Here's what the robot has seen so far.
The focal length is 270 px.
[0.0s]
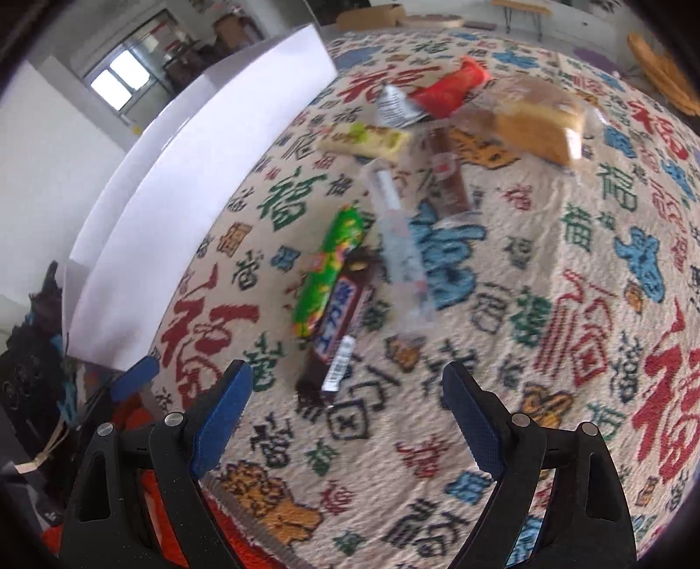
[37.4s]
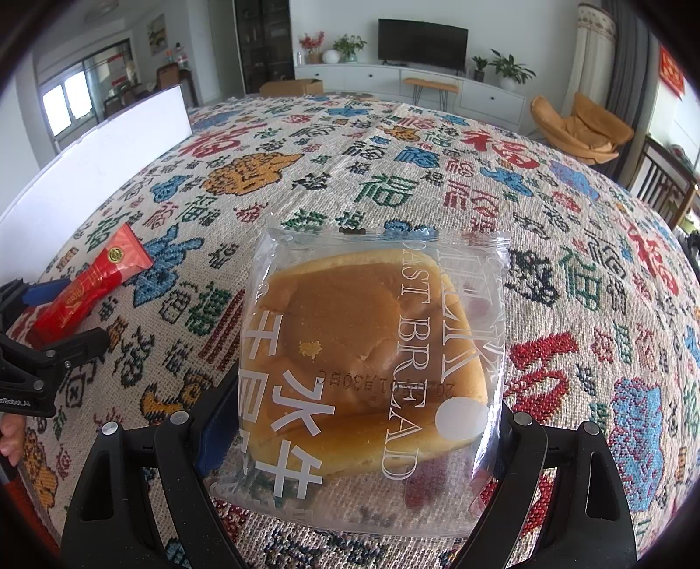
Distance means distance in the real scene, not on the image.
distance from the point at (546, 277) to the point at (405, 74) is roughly 273.6 cm
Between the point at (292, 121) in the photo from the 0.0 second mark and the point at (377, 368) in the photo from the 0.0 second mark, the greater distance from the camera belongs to the point at (292, 121) in the photo from the 0.0 second mark.
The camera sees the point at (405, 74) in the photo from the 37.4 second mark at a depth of 192.4 cm.
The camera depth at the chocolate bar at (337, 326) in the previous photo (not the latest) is 15.3 cm.
